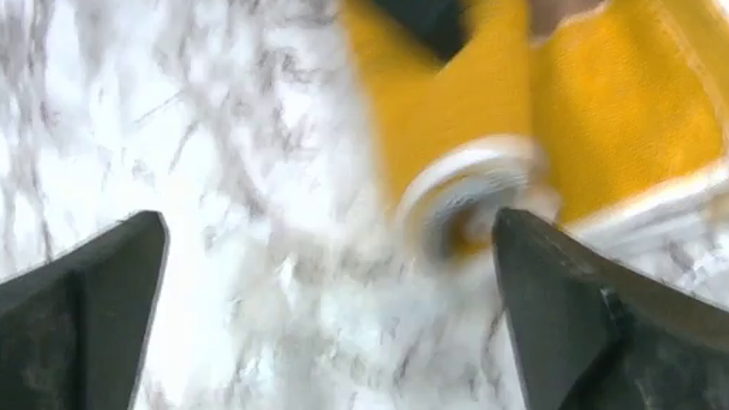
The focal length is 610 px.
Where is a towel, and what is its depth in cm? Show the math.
Position in the image: (598, 119)
Endpoints: (371, 111), (718, 4)
Apparent span = sqrt((718 - 371)^2 + (111 - 4)^2) = 363 px
Actual span: about 10.3 cm
Depth = focal length * actual span / apparent span = 610 * 10.3 / 363 = 17.3 cm
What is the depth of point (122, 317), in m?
0.121
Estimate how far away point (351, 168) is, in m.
0.230
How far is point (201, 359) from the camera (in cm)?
23.1
